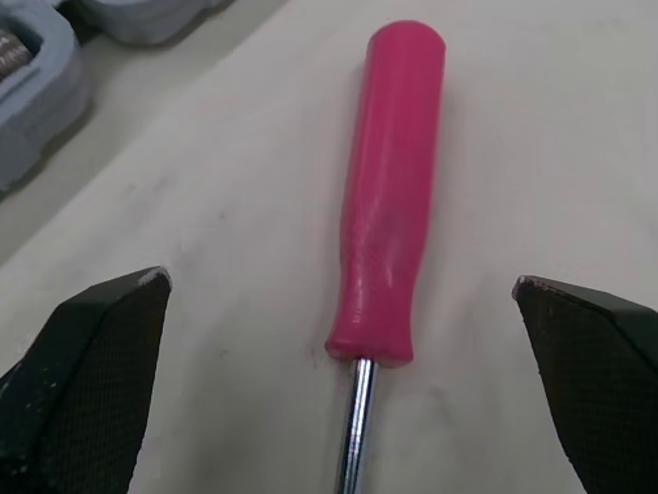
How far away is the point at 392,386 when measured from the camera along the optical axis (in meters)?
0.11

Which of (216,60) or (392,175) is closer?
(392,175)

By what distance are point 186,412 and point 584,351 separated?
79mm

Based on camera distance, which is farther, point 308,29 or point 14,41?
point 308,29

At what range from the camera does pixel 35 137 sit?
122mm

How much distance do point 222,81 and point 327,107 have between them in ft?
0.10

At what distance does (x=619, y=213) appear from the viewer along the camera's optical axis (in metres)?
0.13

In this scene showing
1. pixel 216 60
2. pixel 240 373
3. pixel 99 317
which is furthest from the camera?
pixel 216 60

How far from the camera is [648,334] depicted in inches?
2.77

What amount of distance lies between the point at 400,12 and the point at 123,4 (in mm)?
78

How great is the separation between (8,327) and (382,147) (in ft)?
0.32

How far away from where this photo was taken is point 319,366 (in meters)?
0.12

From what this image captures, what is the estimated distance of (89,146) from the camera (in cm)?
13.4

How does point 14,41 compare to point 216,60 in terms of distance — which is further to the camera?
point 216,60

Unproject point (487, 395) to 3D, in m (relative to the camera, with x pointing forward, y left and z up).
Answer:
(0.112, -0.034, -0.032)

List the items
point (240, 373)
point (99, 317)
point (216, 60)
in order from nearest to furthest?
point (99, 317)
point (240, 373)
point (216, 60)

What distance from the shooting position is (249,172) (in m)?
0.13

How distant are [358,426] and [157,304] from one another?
47 mm

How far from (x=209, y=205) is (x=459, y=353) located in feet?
0.23

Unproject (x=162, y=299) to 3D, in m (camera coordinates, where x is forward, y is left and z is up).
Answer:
(0.095, 0.031, -0.010)

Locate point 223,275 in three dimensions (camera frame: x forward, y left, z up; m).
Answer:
(0.122, 0.025, -0.007)

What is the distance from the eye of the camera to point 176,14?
13.8 cm

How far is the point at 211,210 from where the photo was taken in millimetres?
128
